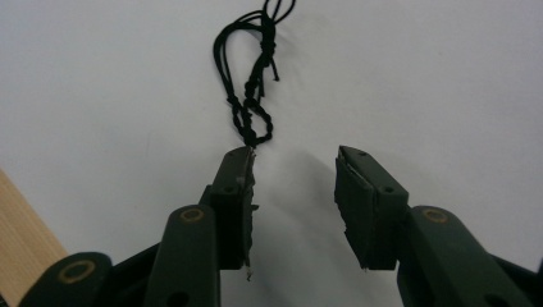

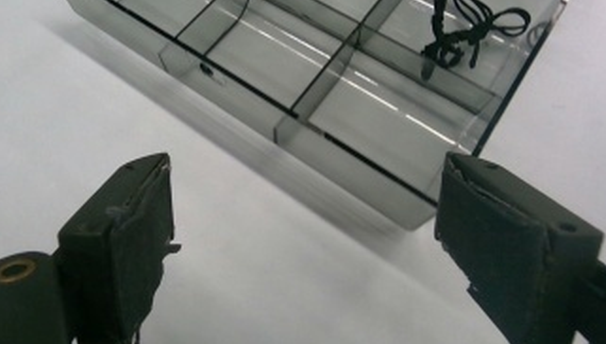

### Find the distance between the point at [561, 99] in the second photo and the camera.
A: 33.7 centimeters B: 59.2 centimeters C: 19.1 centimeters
C

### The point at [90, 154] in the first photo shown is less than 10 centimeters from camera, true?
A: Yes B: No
B

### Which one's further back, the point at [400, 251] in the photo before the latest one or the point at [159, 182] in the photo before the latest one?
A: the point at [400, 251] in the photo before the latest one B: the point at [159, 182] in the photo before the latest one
B

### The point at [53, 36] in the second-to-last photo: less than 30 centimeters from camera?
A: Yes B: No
A

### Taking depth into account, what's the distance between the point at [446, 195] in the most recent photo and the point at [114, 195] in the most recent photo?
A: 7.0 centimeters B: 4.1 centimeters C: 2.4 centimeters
A

